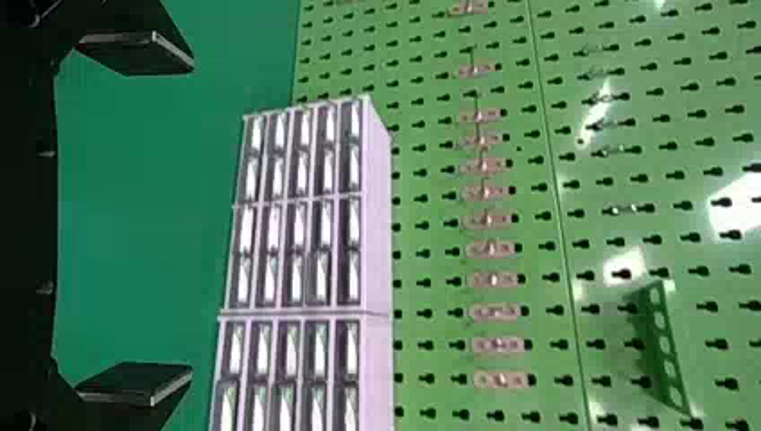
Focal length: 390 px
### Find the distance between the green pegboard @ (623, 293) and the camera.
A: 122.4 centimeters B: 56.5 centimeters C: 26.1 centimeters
B

